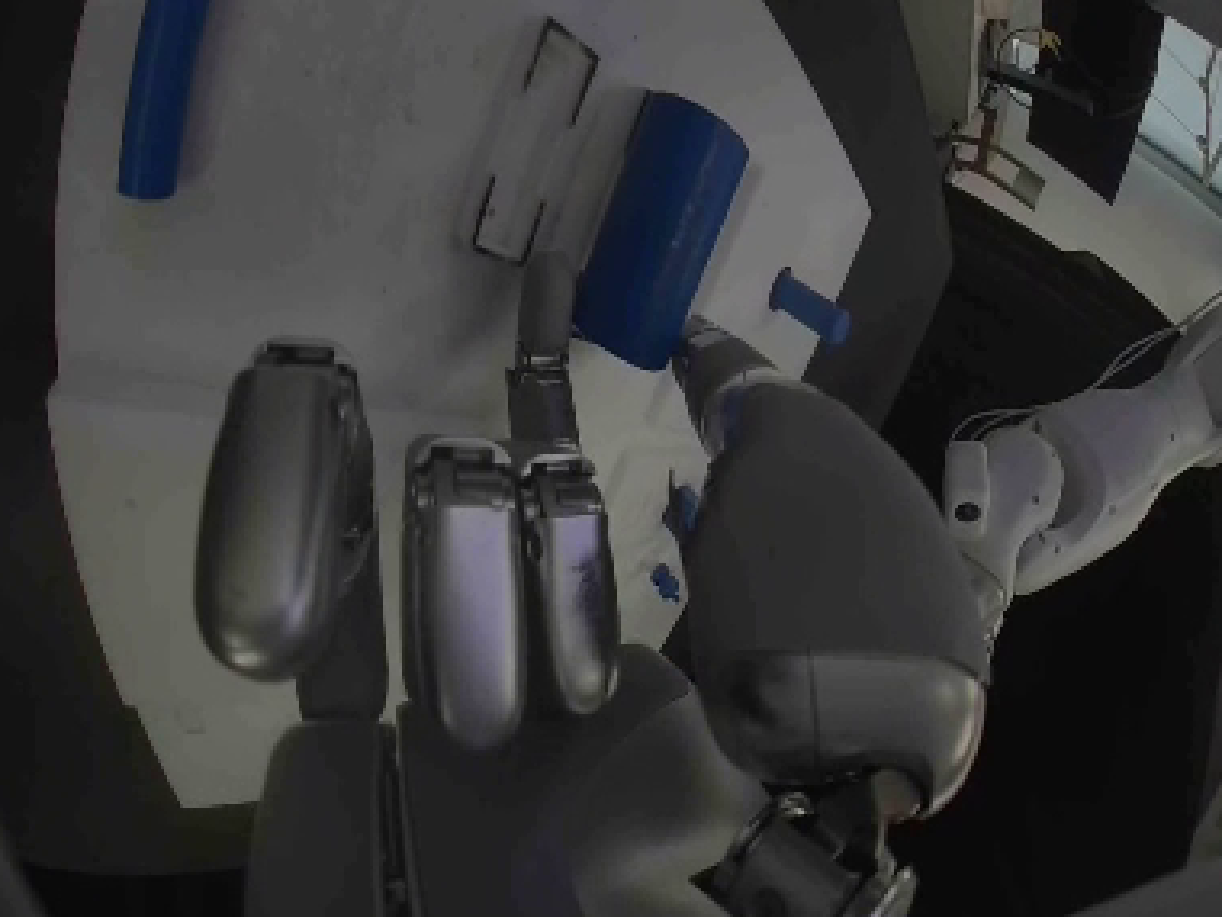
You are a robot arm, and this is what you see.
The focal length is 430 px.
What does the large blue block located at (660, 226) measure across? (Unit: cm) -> ~3.4 cm
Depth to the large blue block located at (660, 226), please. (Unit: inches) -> ~4.7 in
